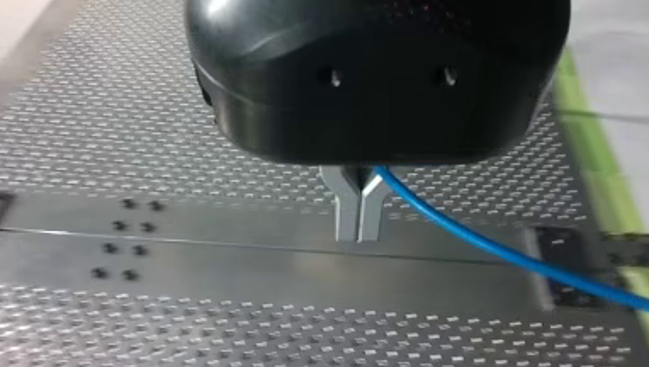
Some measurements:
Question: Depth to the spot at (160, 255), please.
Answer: 52.5 cm from the camera.

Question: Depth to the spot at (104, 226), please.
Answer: 54.6 cm from the camera.

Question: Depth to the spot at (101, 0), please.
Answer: 85.9 cm from the camera.

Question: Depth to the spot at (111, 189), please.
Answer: 58.3 cm from the camera.

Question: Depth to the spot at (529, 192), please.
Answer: 61.3 cm from the camera.

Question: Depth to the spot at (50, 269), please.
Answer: 50.8 cm from the camera.

